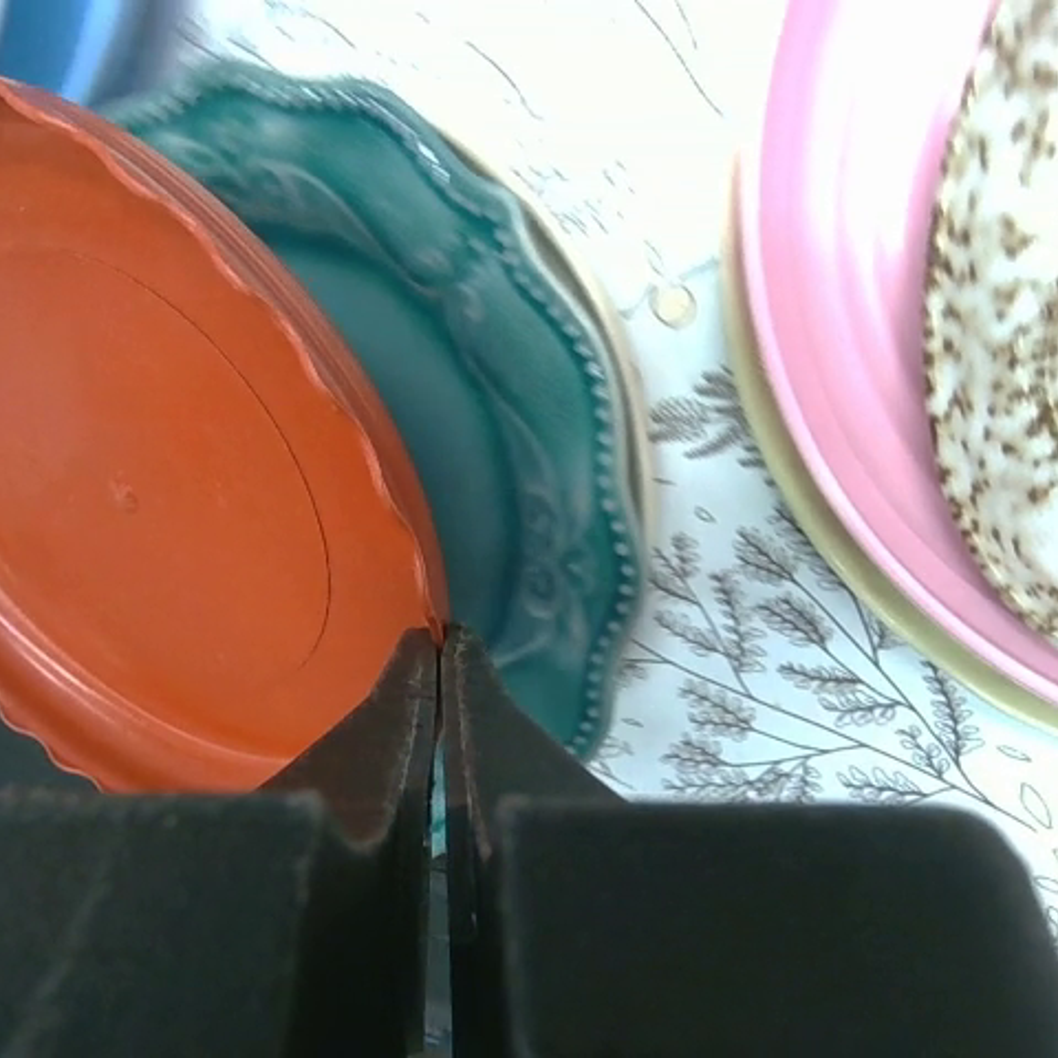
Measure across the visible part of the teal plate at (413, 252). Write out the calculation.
Physical size ≈ 14.5 cm
Edge pixels: (248, 64), (630, 617)
Size in pixels = sqrt((630 - 248)^2 + (617 - 64)^2) = 672 px
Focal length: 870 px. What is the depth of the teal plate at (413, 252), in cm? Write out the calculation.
Distance = focal length * physical size / size in pixels = 870 * 14.5 / 672 = 18.8 cm
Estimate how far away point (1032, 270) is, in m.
0.144
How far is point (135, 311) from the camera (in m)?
0.154
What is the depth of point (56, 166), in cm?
14.2
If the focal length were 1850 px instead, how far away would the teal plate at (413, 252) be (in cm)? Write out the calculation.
Distance = focal length * physical size / size in pixels = 1850 * 14.5 / 672 = 39.9 cm
